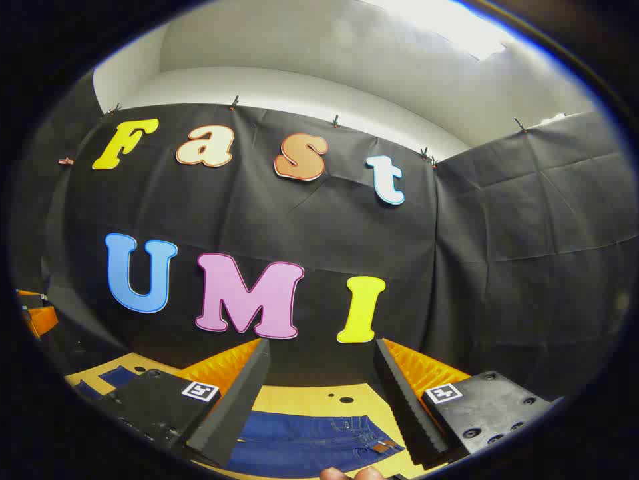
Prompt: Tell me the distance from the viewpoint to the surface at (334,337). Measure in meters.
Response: I'd say 0.723 m.

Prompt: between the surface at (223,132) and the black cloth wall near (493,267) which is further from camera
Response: Probably the surface at (223,132).

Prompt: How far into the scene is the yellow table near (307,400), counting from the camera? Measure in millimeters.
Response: About 578 mm.

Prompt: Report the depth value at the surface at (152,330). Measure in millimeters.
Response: It's roughly 563 mm from the lens.

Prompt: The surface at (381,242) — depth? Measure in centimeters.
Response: The camera is 82.1 cm from the surface at (381,242).

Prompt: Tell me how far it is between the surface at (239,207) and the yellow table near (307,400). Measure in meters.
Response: Best guess: 0.841 m.

